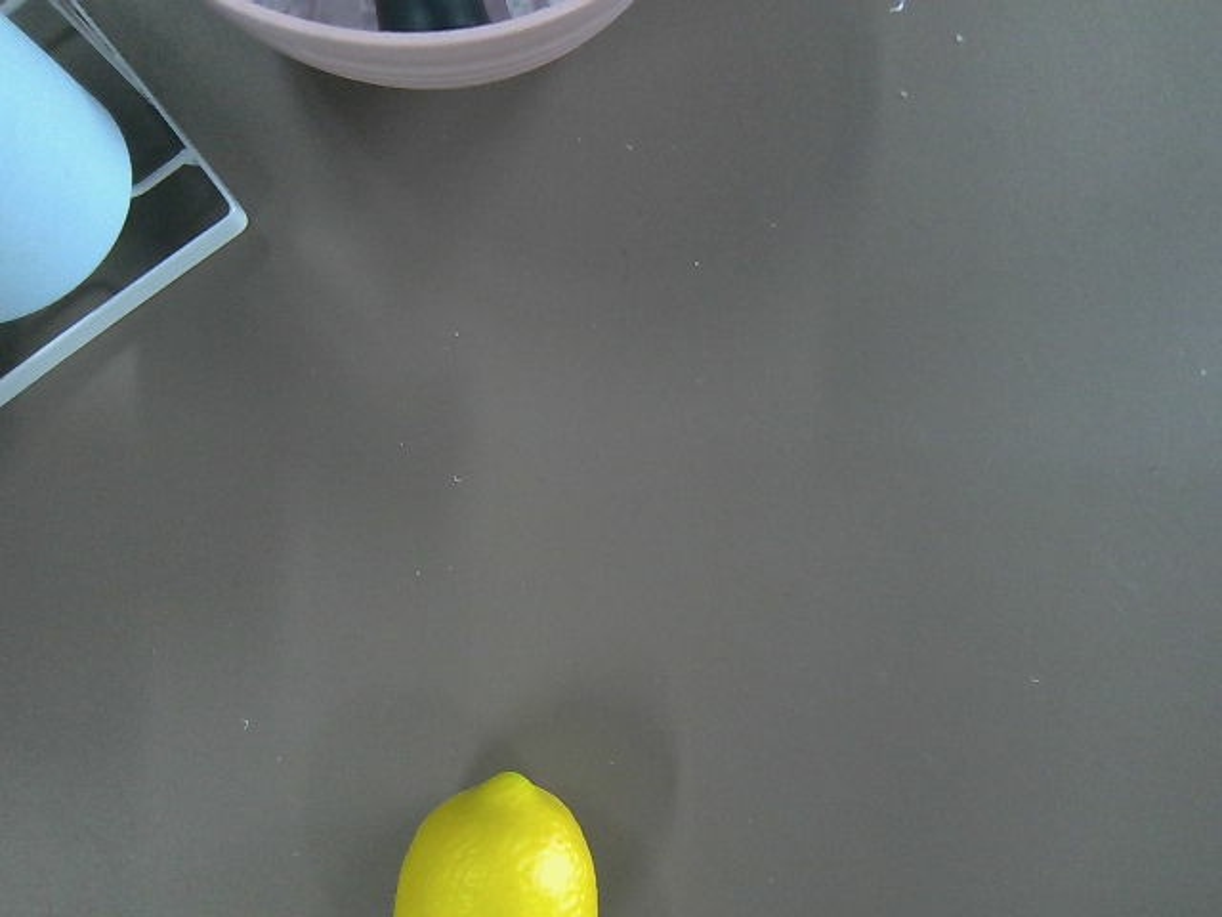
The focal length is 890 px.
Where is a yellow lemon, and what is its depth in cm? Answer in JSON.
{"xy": [499, 851], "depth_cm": 27.1}
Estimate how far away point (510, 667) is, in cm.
31.9
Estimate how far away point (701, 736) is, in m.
0.325
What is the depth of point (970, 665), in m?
0.334
